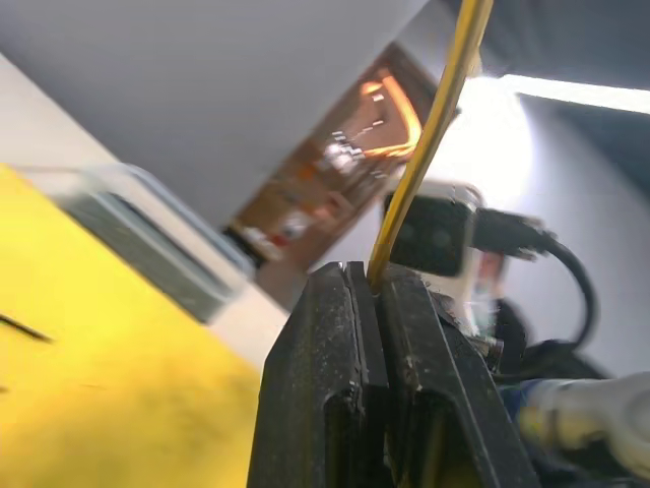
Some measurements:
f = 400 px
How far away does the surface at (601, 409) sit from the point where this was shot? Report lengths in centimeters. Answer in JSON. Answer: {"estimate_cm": 25.3}
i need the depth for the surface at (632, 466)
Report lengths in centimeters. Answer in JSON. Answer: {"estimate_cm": 22.7}
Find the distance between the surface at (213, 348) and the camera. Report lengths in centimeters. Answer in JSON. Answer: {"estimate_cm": 40.0}
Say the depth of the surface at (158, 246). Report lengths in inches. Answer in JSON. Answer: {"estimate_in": 15.7}
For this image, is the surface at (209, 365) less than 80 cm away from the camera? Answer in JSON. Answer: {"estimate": true}
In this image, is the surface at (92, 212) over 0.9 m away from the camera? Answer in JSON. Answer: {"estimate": false}
